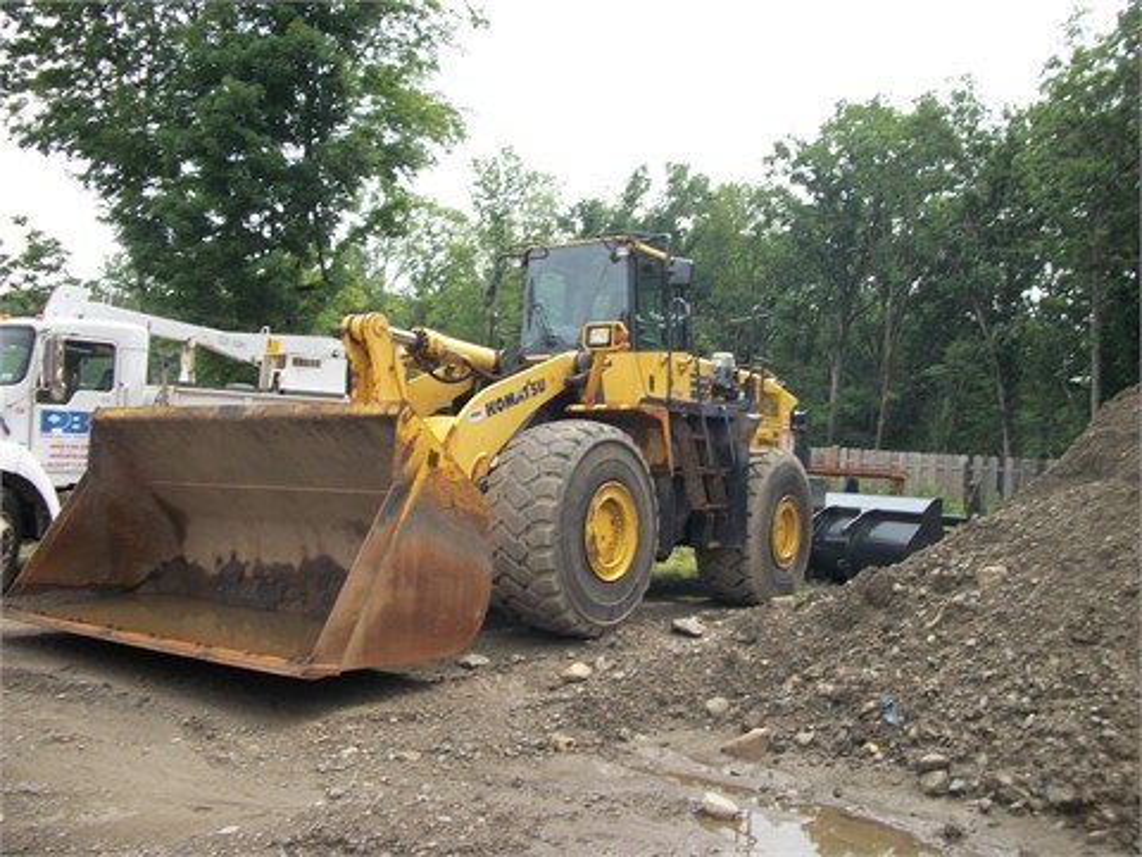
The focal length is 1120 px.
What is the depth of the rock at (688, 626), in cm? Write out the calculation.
Opposite edges: (671, 627), (706, 627)
Actual span: about 24.3 cm
Span in the image = 706 - 671 = 35 px
Distance = focal length * actual span / span in the image = 1120 * 24.3 / 35 = 777.6 cm
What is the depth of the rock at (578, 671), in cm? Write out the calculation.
Opposite edges: (561, 672), (593, 672)
Actual span: about 18.4 cm
Span in the image = 593 - 561 = 32 px
Distance = focal length * actual span / span in the image = 1120 * 18.4 / 32 = 644.0 cm
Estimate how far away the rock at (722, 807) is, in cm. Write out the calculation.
Opposite edges: (699, 798), (740, 817)
Actual span: about 18.2 cm
Span in the image = sqrt((740 - 699)^2 + (817 - 798)^2) = 45 px
Distance = focal length * actual span / span in the image = 1120 * 18.2 / 45 = 453.0 cm
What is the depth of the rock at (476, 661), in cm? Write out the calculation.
Opposite edges: (457, 662), (490, 660)
Actual span: about 19.5 cm
Span in the image = sqrt((490 - 457)^2 + (662 - 660)^2) = 33 px
Distance = focal length * actual span / span in the image = 1120 * 19.5 / 33 = 661.8 cm
